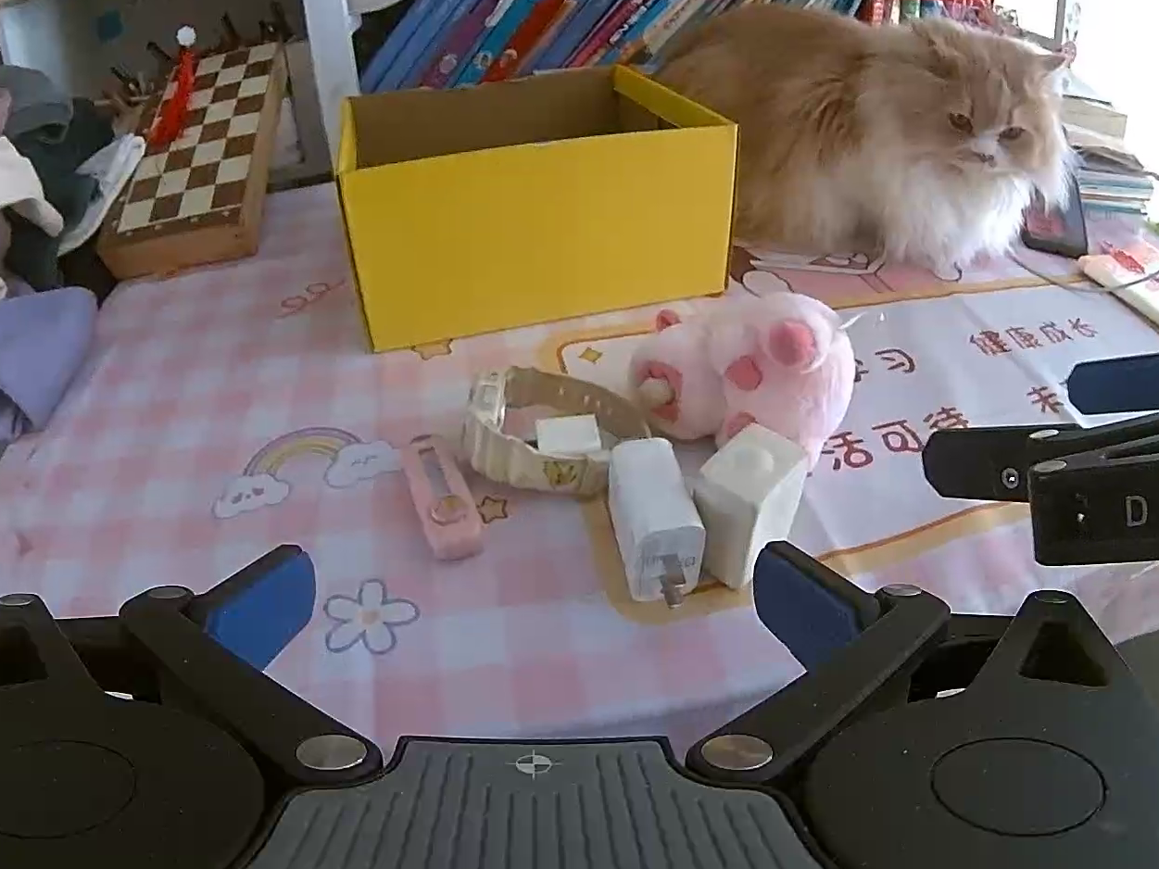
Operator: A case fits the white cube-shaped block @ [748, 499] snugly. Would there be room to spare if the open yellow cardboard box @ [535, 226] were put in it instead?
Robot: no
Operator: If depth keying removed only the more distant of the pink fluffy plush toy @ [757, 364] and the long-haired ginger cat @ [888, 141], would the long-haired ginger cat @ [888, 141] stay in the picture?
Robot: no
Operator: The pink fluffy plush toy @ [757, 364] should sit in the middle of the final image. Adding canvas is not allowed, only trimming: which side, right or left?
Robot: left
Operator: Counting the long-haired ginger cat @ [888, 141] and the white plug charger @ [649, 517], how many lie further right in the image than the white plug charger @ [649, 517]: one or none?
Robot: one
